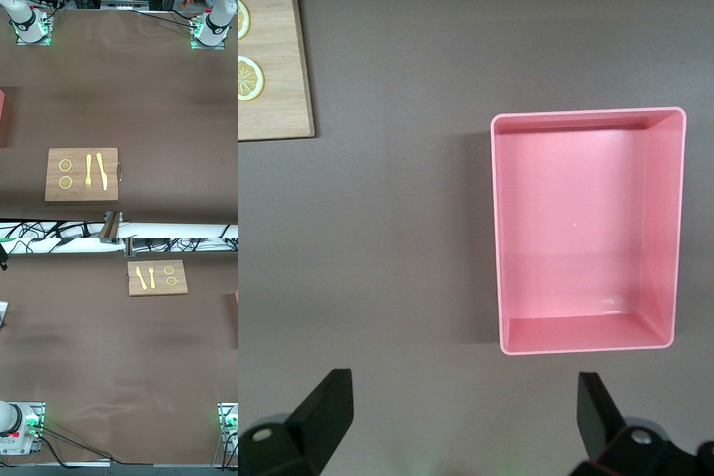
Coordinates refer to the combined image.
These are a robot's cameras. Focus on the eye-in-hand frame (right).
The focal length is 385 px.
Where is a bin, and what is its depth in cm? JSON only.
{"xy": [588, 231], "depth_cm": 59.6}
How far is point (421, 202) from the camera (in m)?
0.59
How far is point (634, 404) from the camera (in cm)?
65.8
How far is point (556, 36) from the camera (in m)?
0.54
